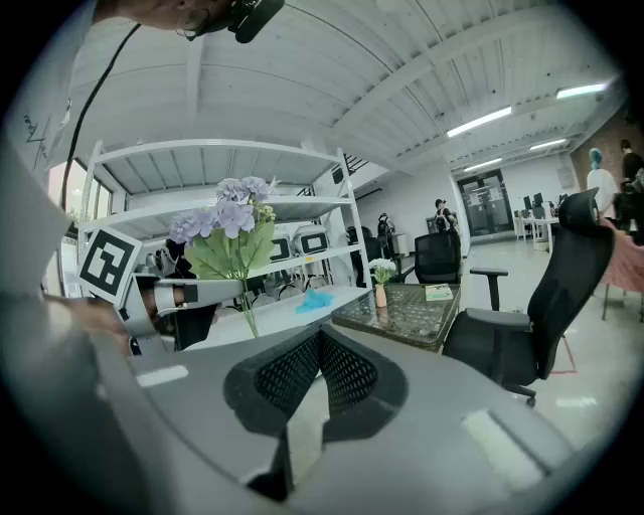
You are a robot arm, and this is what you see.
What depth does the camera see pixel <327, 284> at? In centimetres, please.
183.5 cm
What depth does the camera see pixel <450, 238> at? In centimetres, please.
129.1 cm
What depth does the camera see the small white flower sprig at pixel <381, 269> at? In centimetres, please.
83.7 cm
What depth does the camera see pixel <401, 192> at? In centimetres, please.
415.9 cm
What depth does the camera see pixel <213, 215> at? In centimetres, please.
16.5 cm
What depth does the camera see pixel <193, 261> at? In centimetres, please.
16.1 cm
